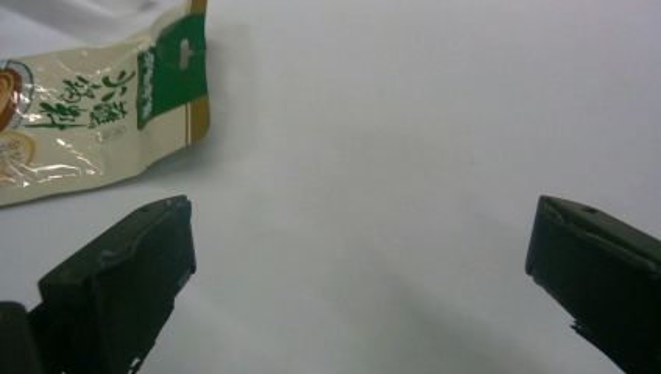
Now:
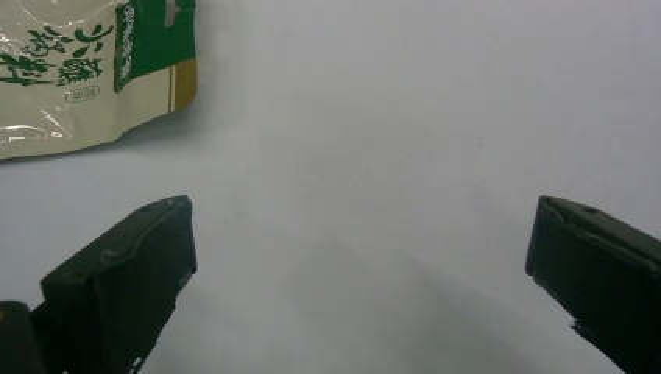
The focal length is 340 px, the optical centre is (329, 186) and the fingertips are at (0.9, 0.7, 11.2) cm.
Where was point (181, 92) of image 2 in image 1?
[196, 127]
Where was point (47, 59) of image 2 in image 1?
[80, 105]
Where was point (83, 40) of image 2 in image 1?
[110, 86]
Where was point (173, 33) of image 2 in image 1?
[188, 74]
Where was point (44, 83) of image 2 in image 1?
[78, 126]
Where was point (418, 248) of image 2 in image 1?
[417, 257]
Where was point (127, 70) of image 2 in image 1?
[148, 110]
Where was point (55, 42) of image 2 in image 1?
[86, 89]
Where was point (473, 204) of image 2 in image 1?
[468, 216]
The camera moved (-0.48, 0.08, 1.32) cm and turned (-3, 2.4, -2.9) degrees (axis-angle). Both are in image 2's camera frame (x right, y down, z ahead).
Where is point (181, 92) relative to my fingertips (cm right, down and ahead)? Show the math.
Match in image 1: (196, 127)
Lens distortion: small
With the camera's turn undone = (196, 127) rotated by (3, -2.4, 2.9) degrees = (181, 100)
Shift in y = 100 - 92 = 8 px, too small to triangulate
Depth by eye ~ 14.7 cm
Right of the camera = (x - centre x) * depth / focal length = (181 - 329) * 14.7 / 340 = -6.4 cm
Down from the camera = (y - centre y) * depth / focal length = (92 - 186) * 14.7 / 340 = -4.1 cm
From the fingertips = (right, down, depth) - fingertips = (-6.4, -4.1, 14.7) - (0.9, 0.7, 11.2) = (-7.3, -4.8, 3.5) cm
Between the fingers? no
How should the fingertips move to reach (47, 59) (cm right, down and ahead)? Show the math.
Match in image 1: (80, 105)
Lens distortion: small, but the parallax is too slight for a reliable depth
Depth by eye ~ 18.0 cm
Right of the camera ~ -15.1 cm
Down from the camera ~ -6.8 cm
From the fingertips = (right, down, depth) - fingertips = (-15.1, -6.8, 18.0) - (0.9, 0.7, 11.2) = (-16.0, -7.5, 6.8) cm
Between the fingers? no
